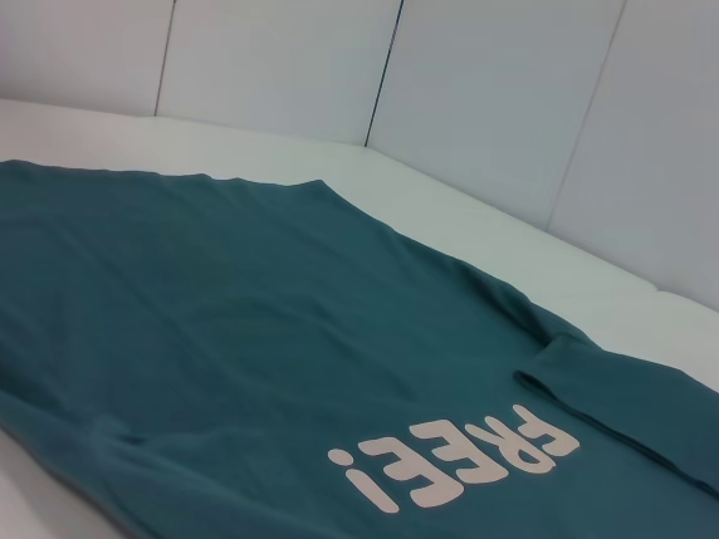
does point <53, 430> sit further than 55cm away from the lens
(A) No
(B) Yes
A
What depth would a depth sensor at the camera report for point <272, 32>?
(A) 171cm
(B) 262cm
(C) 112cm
C
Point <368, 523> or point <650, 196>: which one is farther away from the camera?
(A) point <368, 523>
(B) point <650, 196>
B
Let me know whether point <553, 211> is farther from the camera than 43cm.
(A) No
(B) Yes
B
